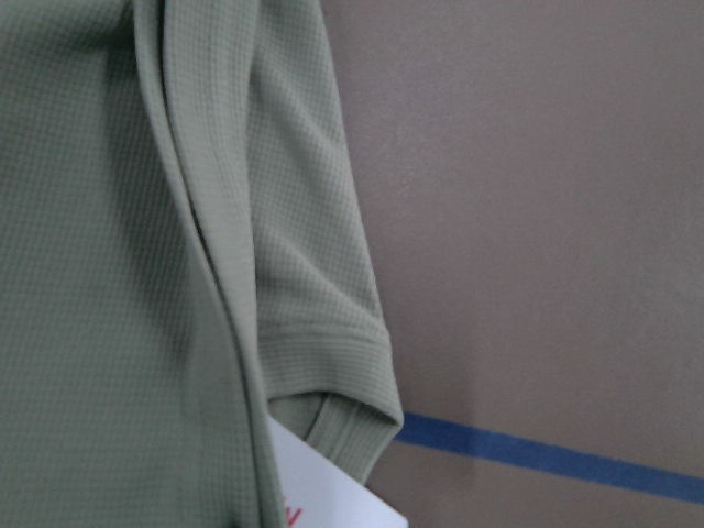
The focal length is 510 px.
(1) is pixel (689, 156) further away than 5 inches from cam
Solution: yes
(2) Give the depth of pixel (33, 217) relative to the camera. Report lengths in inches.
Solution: 5.7
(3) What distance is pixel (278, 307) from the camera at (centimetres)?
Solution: 16.2
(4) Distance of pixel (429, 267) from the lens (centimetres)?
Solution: 18.4
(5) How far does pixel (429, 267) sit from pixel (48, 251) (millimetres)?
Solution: 121
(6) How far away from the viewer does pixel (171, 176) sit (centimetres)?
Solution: 15.2
